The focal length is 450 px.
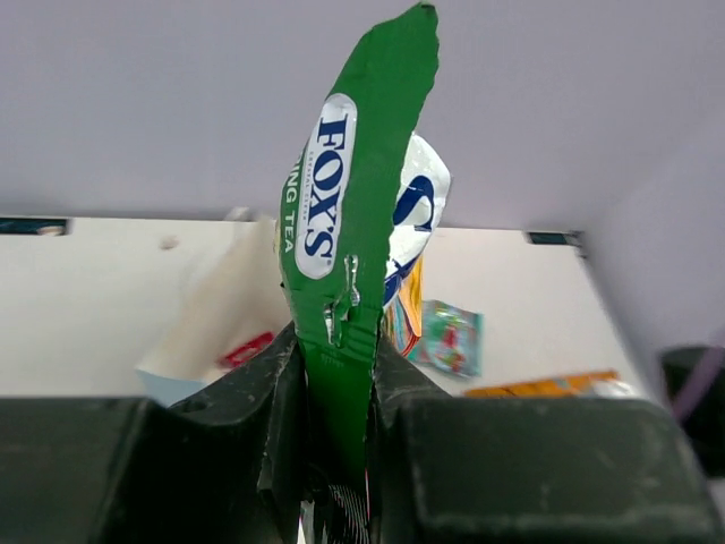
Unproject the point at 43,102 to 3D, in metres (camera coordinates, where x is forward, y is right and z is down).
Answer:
(0.558, -0.394, -0.220)

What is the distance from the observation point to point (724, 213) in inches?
29.03

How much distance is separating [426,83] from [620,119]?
2.627ft

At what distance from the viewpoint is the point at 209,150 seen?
66.7 cm

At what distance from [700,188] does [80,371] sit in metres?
1.036

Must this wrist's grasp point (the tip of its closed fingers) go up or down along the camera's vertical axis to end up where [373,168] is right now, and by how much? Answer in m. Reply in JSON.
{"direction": "up", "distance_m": 0.041}

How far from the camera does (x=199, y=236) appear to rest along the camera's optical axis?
2.501 ft

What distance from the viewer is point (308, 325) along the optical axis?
0.109 m

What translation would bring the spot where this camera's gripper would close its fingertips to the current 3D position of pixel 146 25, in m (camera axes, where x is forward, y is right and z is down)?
(0.350, -0.230, -0.301)

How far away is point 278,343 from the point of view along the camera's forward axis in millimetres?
116

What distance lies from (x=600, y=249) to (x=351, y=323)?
40.63 inches

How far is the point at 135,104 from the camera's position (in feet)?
1.909

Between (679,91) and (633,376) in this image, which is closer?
(679,91)

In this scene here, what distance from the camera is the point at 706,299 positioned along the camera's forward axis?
0.763 m

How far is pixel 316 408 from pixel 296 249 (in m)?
0.039

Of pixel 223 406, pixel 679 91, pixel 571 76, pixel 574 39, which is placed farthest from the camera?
pixel 679 91

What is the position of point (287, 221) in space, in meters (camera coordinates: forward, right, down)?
(0.115, -0.017, -0.014)

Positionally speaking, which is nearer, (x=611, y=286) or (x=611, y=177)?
(x=611, y=177)

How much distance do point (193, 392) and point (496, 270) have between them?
33.94 inches

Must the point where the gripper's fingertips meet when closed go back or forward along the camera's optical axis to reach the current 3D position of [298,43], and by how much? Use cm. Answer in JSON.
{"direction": "forward", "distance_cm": 39.6}

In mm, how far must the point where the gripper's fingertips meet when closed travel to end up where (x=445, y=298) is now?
691

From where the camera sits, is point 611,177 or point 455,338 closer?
point 455,338

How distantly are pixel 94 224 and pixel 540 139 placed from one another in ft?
2.486

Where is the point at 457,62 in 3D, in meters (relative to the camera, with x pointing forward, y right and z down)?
(0.600, 0.140, -0.290)

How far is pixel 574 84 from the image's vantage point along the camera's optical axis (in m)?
0.659

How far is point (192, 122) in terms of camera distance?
62.0 centimetres

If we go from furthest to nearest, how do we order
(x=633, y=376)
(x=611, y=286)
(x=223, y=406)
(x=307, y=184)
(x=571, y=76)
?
1. (x=611, y=286)
2. (x=633, y=376)
3. (x=571, y=76)
4. (x=307, y=184)
5. (x=223, y=406)
